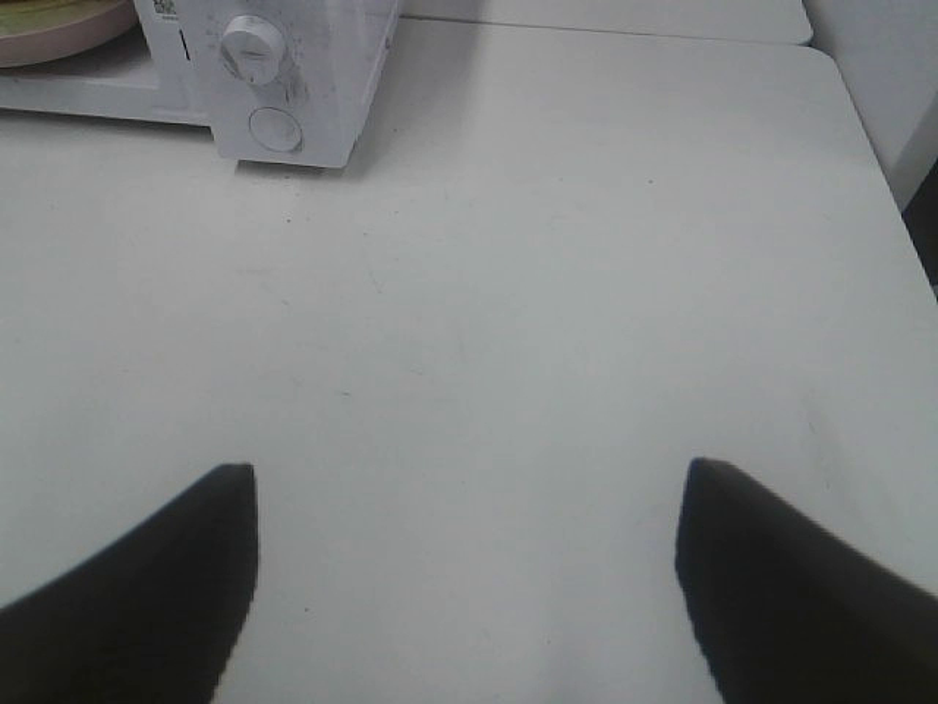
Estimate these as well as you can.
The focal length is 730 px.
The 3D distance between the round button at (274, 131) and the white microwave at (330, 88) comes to 5.6 cm.
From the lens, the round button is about 50.3 cm away.
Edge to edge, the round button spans 3.6 cm.
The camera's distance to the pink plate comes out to 51.2 cm.
